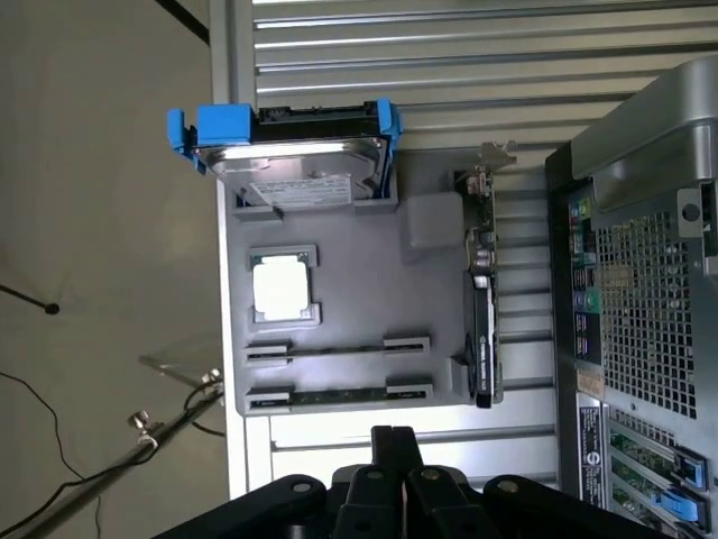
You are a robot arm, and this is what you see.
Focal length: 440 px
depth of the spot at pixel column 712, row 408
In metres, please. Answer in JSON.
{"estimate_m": 0.213}
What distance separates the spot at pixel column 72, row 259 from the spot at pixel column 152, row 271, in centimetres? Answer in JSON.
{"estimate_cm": 23.3}
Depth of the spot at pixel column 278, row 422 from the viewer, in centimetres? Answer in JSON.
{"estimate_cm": 36.9}
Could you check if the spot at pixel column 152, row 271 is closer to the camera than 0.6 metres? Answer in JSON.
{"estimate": false}
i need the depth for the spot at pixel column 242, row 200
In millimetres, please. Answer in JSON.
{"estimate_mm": 340}
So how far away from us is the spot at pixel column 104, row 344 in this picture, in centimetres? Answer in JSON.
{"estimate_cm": 122.3}
